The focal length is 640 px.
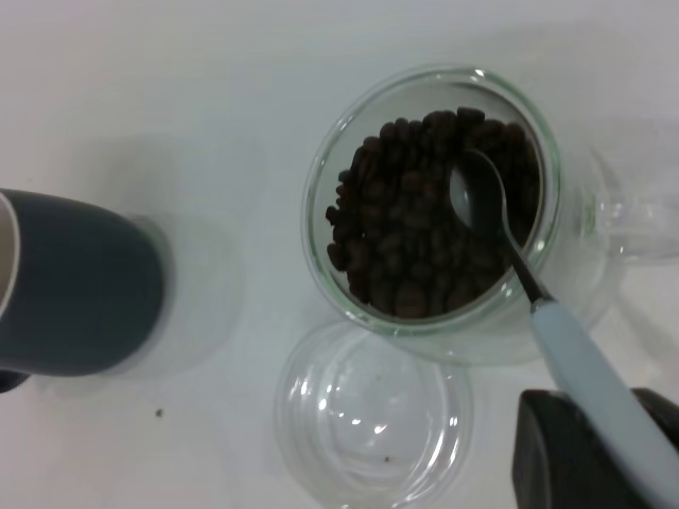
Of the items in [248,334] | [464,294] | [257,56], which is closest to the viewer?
[464,294]

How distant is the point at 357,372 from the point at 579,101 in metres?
0.146

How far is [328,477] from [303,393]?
0.038 m

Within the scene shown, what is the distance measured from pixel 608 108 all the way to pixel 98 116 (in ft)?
0.992

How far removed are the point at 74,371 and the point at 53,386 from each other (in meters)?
0.060

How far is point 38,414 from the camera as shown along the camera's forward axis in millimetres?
385

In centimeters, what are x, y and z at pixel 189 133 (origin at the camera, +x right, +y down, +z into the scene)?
(-8.2, -7.2, 36.8)

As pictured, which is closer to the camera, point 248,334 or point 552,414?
point 552,414

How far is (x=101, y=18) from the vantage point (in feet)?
1.410

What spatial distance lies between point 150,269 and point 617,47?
9.66 inches

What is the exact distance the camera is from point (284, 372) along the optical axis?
306 mm

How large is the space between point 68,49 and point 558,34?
1.071ft

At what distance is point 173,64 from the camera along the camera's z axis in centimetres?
38.6

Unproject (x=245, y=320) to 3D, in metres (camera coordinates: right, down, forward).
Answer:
(-0.044, 0.031, 0.323)

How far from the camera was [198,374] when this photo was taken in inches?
13.03

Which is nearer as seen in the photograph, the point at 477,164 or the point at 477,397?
the point at 477,164

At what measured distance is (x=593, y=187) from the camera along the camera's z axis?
0.824 feet

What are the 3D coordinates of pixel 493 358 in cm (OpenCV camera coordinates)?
(6.4, 4.0, 25.8)

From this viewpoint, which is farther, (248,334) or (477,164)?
(248,334)

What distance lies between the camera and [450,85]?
22.1 centimetres

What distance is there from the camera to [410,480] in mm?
266

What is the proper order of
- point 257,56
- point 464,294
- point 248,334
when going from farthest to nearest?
1. point 257,56
2. point 248,334
3. point 464,294

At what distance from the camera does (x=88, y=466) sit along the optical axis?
0.357 meters
